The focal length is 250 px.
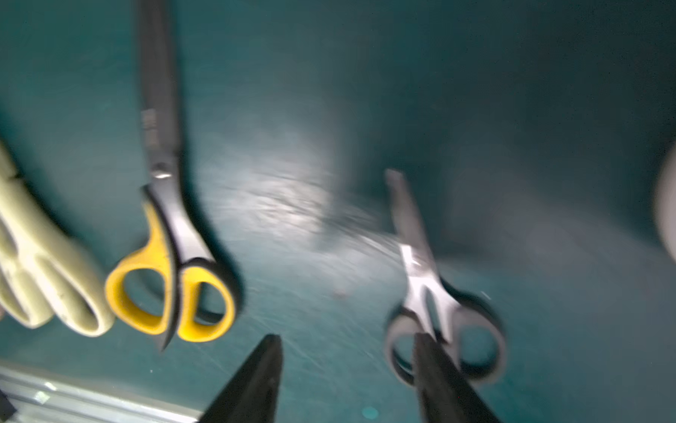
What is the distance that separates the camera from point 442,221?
0.108 metres

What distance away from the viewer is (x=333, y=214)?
115 millimetres

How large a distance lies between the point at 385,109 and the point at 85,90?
0.423 feet

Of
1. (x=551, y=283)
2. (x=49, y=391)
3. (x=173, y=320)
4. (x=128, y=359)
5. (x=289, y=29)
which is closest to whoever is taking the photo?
(x=289, y=29)

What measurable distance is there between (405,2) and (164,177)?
11.5cm

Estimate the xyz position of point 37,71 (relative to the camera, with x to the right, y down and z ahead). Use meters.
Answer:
(-0.131, -0.057, 0.109)

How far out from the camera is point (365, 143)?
100 millimetres

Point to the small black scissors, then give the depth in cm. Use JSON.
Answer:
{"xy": [441, 300], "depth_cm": 12.3}

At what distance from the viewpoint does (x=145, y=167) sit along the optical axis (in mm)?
120

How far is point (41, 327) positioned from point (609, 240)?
1.132 feet

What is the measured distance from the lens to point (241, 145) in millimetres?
108

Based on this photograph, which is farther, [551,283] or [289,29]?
[551,283]

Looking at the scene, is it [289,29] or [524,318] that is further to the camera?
[524,318]

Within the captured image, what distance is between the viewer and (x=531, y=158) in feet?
0.306

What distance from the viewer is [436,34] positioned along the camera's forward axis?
0.083 metres

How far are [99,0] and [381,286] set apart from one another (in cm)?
15.8

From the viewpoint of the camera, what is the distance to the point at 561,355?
0.126 m

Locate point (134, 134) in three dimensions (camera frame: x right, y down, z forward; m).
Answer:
(-0.092, -0.033, 0.114)
